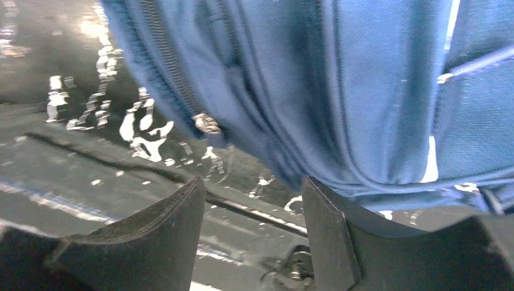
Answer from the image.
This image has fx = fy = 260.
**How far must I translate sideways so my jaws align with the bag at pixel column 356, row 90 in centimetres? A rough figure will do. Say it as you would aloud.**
right: five centimetres

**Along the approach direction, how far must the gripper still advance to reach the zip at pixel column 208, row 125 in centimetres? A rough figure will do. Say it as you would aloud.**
two centimetres

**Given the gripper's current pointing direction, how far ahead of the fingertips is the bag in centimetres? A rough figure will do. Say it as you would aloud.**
one centimetre

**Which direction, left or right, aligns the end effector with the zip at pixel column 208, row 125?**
left

